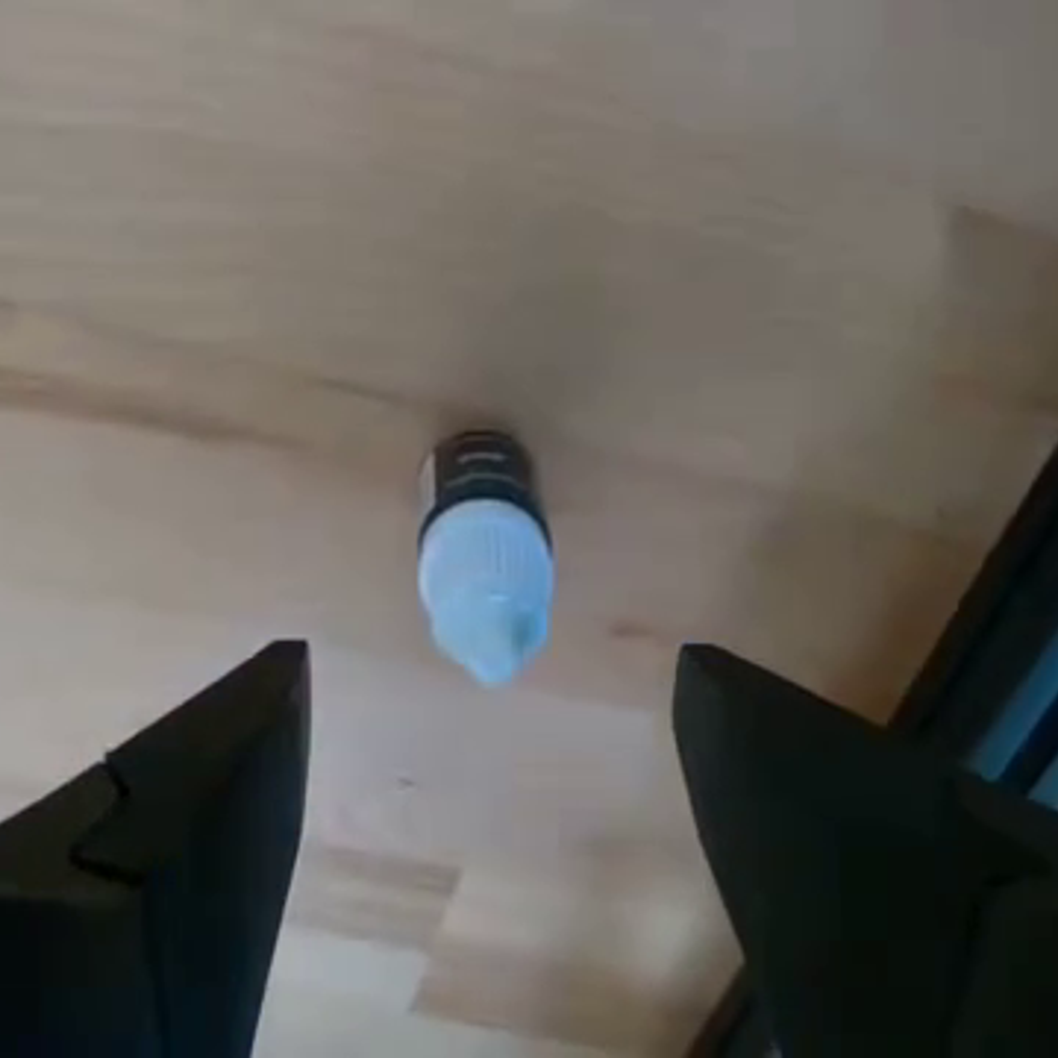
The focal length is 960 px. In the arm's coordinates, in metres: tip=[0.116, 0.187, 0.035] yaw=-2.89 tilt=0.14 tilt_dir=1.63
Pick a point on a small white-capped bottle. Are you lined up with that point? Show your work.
Small white-capped bottle: at (486, 548)
Going straight down, the gripper lands at: (504, 649)
Error right in the picture: about -0.002 m
Error up in the picture: about 0.009 m
Picture right, in the arm's axes = (cos(yaw), sin(yaw)) = (cos(-2.89), sin(-2.89)) = (-0.969, -0.249)
Picture up, in the arm's axes = (-sin(yaw), cos(yaw)) = (0.249, -0.969)
Move = error right * picture right + error up * picture up = -0.002 * (-0.969, -0.249) + 0.009 * (0.249, -0.969) = (0.004, -0.008) m
Goal = tip + move = (0.116, 0.187) + (0.004, -0.008) = (0.120, 0.179) m
Length of the move = sqrt(0.004^2 + (-0.008)^2) = 0.009 m
Lined up (within 0.02 m)? 0.009 < 0.02, so yes
